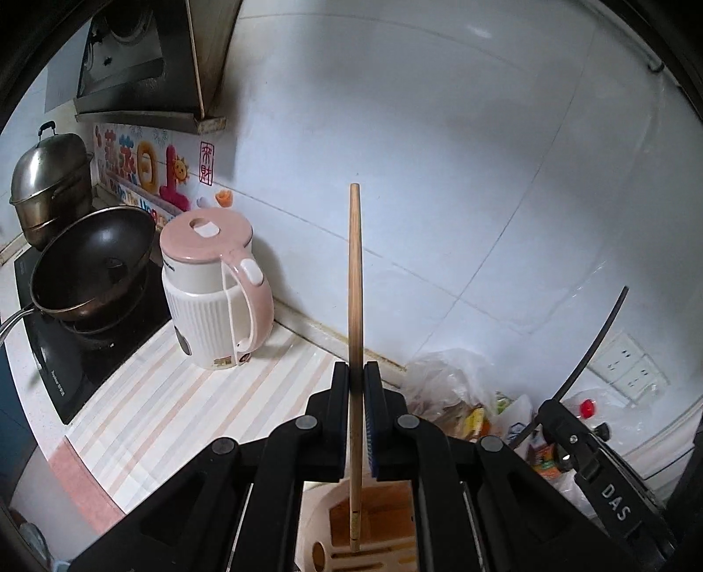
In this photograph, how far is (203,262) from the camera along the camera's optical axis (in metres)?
0.27

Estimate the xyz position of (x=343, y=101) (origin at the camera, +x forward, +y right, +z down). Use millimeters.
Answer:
(254, -12, -230)

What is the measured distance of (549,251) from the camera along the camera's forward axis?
25.7cm

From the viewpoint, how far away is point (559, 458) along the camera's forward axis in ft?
0.89

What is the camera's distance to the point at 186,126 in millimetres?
252

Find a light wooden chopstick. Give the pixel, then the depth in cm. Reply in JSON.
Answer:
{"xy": [355, 281], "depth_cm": 13.4}

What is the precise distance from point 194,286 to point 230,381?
19.2cm

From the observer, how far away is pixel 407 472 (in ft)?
0.20

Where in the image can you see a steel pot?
(48,180)

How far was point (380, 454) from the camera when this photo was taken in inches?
2.55

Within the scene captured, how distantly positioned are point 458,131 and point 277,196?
0.27m

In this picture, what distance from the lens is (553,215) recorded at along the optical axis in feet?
0.76

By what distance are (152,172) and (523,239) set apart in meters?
0.73

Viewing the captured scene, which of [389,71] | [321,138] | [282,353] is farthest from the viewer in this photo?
[282,353]

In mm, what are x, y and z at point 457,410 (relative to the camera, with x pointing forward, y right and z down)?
(391, 169, 184)

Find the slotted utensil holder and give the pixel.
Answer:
(325, 546)

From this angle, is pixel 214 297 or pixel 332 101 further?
pixel 214 297

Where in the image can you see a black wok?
[88, 268]

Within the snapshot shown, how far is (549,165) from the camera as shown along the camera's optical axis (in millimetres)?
205

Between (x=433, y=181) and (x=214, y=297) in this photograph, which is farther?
(x=214, y=297)

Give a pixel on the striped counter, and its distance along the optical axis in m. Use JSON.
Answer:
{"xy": [184, 396], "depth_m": 0.355}

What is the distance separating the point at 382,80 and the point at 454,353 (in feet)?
1.25
